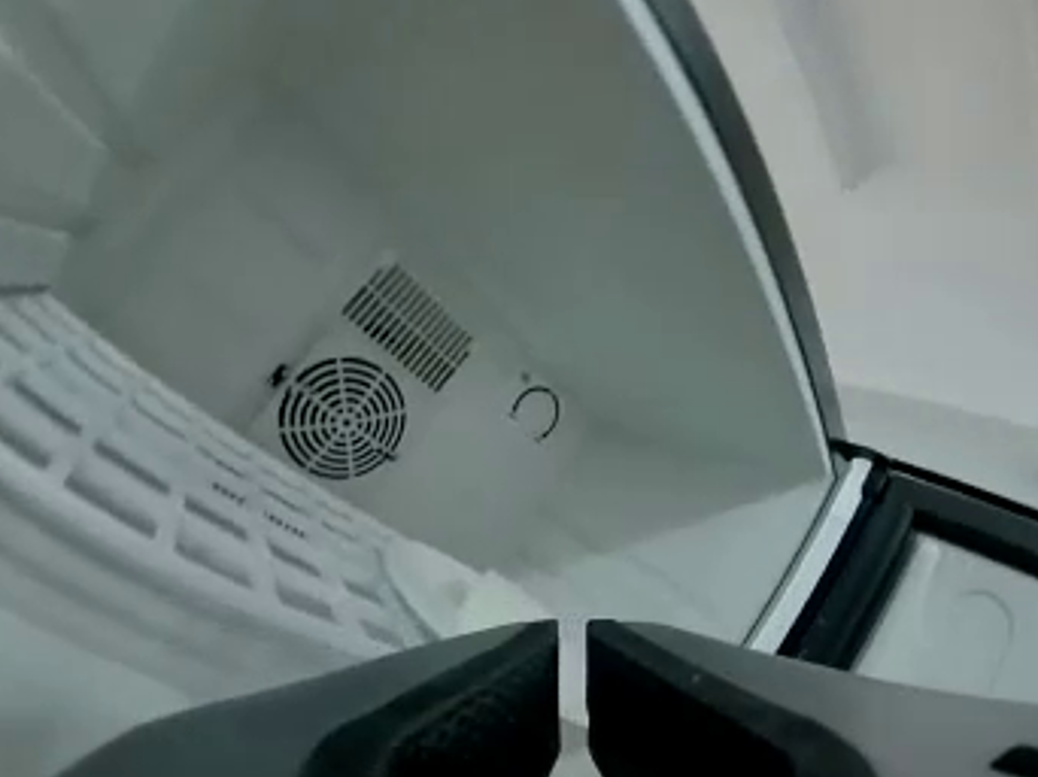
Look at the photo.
1. Do you know how wide the round fan grille is? Answer in a sentence.
I'd say 8.0 cm.
2. What distance is the round fan grille from the camera at? Answer in a sentence.
Its depth is about 26.6 cm.
